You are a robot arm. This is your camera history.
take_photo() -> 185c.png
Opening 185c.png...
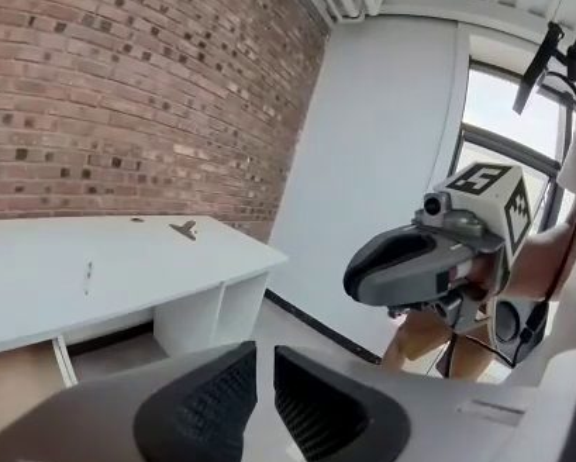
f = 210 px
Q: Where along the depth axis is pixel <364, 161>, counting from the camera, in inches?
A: Approx. 60.6 in.
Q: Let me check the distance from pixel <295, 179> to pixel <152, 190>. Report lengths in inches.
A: Approx. 46.1 in.
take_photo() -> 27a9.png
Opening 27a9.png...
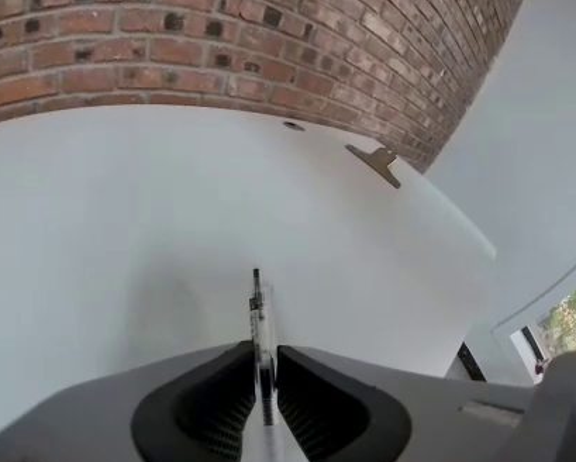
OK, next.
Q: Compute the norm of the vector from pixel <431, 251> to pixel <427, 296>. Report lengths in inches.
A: Approx. 4.6 in.
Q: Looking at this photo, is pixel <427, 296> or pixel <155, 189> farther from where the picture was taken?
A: Pixel <427, 296>.
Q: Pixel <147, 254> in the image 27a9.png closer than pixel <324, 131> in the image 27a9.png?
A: Yes.
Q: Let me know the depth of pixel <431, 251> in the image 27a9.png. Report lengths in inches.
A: Approx. 12.9 in.
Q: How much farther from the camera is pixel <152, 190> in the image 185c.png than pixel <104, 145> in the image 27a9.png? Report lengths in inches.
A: 26.4 in.
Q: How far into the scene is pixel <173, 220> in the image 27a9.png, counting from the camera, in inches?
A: Approx. 7.1 in.
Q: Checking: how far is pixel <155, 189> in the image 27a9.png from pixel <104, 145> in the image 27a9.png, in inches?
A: Approx. 5.3 in.
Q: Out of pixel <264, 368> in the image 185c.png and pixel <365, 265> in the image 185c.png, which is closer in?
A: Pixel <365, 265> in the image 185c.png.
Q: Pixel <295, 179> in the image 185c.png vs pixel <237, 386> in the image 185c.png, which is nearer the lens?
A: Pixel <237, 386> in the image 185c.png.
